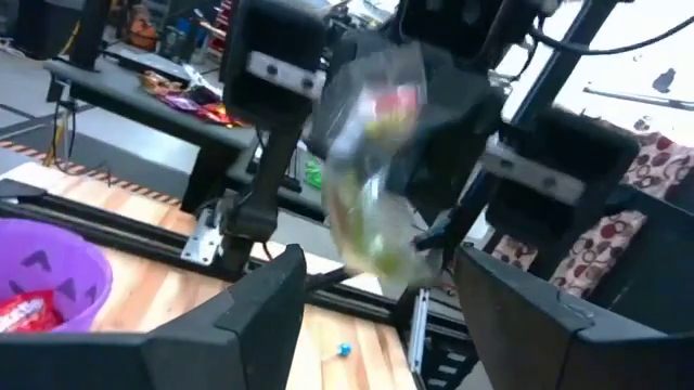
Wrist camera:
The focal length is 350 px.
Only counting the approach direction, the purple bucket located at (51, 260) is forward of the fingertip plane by 24 centimetres.
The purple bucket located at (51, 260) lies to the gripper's left.
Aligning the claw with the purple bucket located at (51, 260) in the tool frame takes 34 centimetres left and 14 centimetres down.
